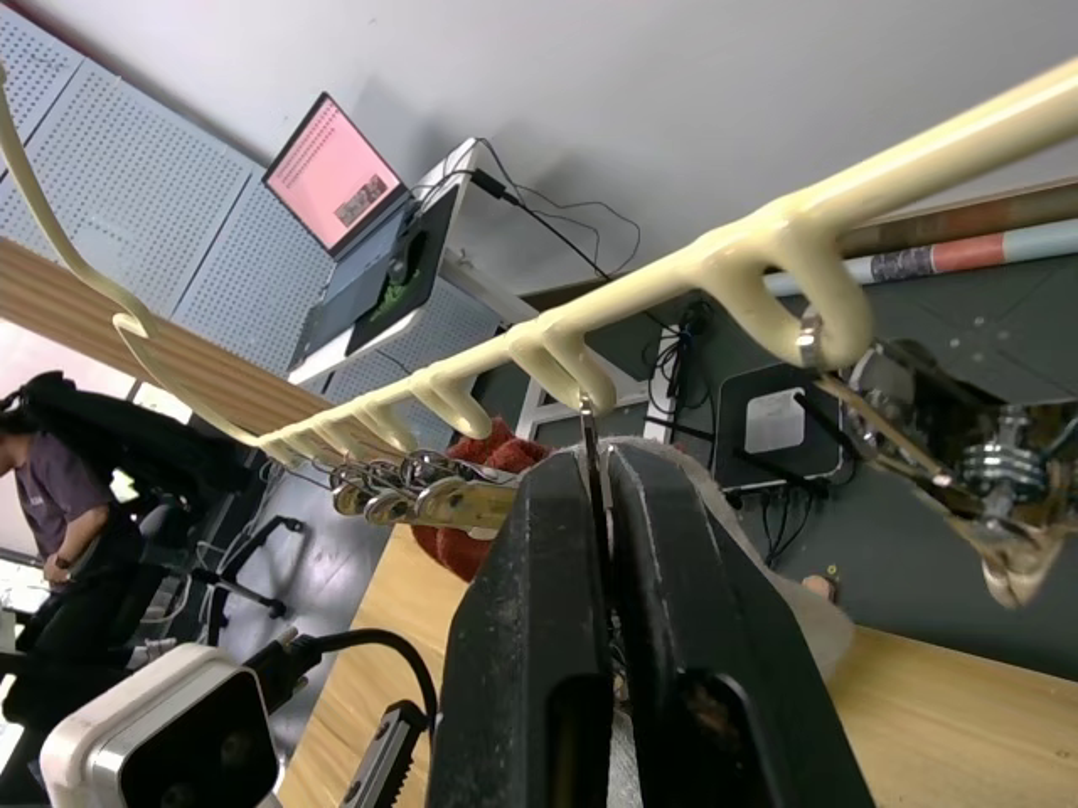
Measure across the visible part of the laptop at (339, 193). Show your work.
True size ≈ 41.8 cm
Opposite edges: (325, 92), (358, 319)
Size in the image = sqrt((358 - 325)^2 + (319 - 92)^2) = 229 px
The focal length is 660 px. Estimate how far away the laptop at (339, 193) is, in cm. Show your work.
Distance = focal length * true size / size in the image = 660 * 41.8 / 229 = 120.5 cm
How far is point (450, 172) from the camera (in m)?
1.131
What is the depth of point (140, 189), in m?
1.525
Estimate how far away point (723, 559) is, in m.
0.070
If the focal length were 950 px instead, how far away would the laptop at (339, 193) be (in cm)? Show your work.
Distance = focal length * true size / size in the image = 950 * 41.8 / 229 = 173.4 cm
